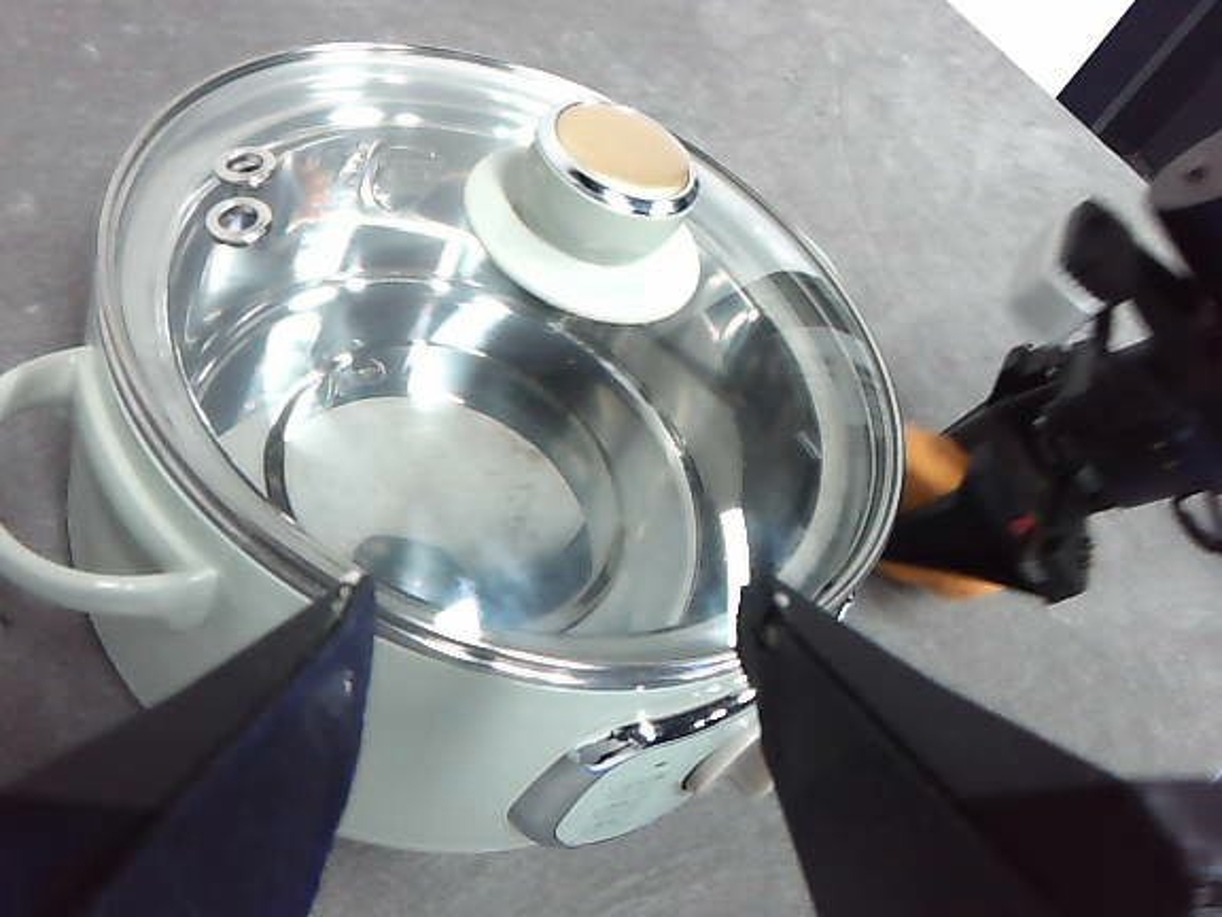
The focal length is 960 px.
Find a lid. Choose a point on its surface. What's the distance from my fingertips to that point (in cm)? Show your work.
Where the fingertips would meet: pixel (558, 603), depth: about 13.3 cm
Lid: pixel (370, 249), depth: about 34.1 cm
Ahead = object depth - fingertip depth = 34.1 - 13.3 = 20.8 cm
Right of the fingertips: about -6.7 cm
Down from the fingertips: about -8.4 cm
Straight-line distance = sqrt(ahead^2 + right^2 + down^2) = sqrt(20.8^2 + (-6.7)^2 + (-8.4)^2) = 23.4 cm
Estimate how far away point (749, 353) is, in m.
0.337
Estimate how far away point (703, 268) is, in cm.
34.2
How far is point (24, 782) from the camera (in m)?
0.078
